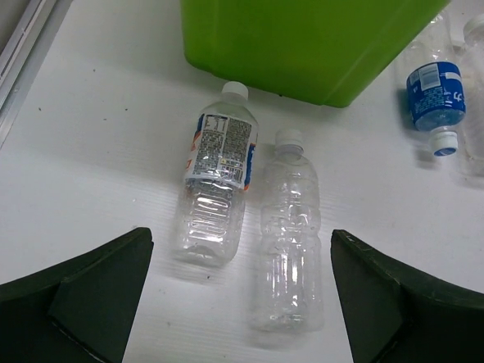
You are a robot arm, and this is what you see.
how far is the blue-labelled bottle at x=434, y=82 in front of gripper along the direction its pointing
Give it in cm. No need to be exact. Approximately 29cm.
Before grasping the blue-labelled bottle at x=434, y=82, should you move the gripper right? Yes
